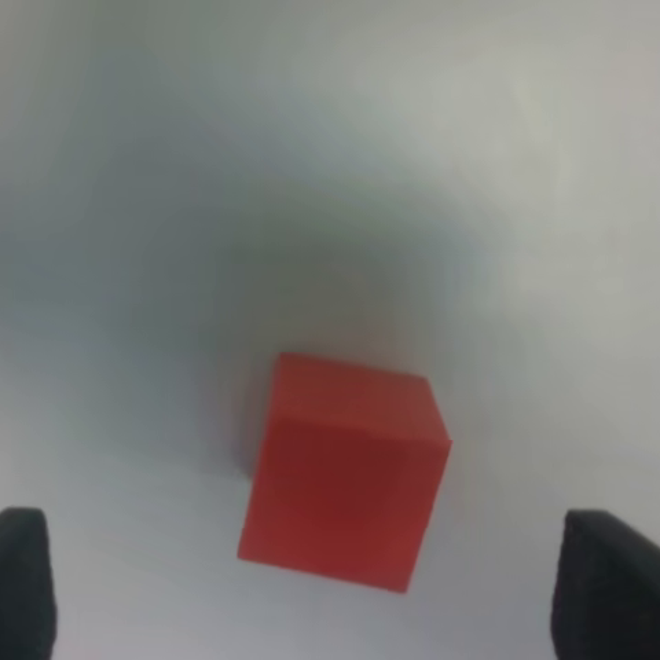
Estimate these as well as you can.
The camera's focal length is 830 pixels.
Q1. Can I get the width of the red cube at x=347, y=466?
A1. 1.6 inches

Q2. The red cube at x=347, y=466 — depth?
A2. 7.2 inches

